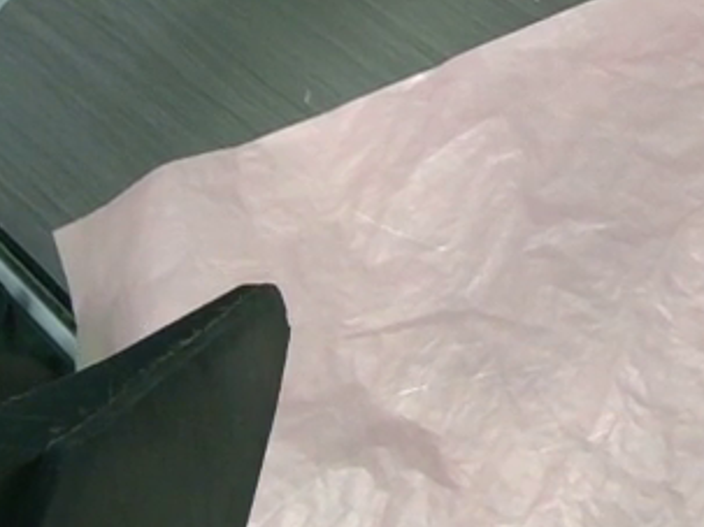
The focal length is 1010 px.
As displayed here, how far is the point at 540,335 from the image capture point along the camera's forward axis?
1.583 feet

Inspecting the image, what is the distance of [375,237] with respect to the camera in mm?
530

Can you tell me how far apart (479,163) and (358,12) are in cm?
12.2

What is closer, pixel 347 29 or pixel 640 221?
pixel 640 221

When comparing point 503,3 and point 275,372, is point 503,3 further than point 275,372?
Yes

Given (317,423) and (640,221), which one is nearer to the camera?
(640,221)

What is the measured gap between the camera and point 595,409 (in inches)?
18.24

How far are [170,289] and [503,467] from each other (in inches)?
7.88

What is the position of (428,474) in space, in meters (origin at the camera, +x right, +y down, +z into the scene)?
(0.038, 0.099, 0.486)

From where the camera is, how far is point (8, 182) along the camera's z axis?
0.641 metres

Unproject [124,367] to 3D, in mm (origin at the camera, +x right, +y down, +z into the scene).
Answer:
(-24, 11, 117)

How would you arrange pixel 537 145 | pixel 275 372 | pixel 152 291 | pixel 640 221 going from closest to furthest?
pixel 275 372 → pixel 640 221 → pixel 537 145 → pixel 152 291

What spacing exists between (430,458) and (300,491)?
63 millimetres

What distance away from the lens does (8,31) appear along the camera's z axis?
67.4cm

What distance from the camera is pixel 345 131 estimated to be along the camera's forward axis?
1.820ft

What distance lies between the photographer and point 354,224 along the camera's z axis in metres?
0.537

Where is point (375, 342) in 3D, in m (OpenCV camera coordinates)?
(0.014, 0.039, 0.514)

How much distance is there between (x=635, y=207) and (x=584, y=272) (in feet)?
0.134

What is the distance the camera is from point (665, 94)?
48.4 centimetres

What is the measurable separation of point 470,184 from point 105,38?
0.851 feet

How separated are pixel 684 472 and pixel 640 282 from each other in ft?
0.297

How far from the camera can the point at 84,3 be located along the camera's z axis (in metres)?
0.655

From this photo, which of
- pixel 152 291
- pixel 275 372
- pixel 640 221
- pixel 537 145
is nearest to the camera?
pixel 275 372
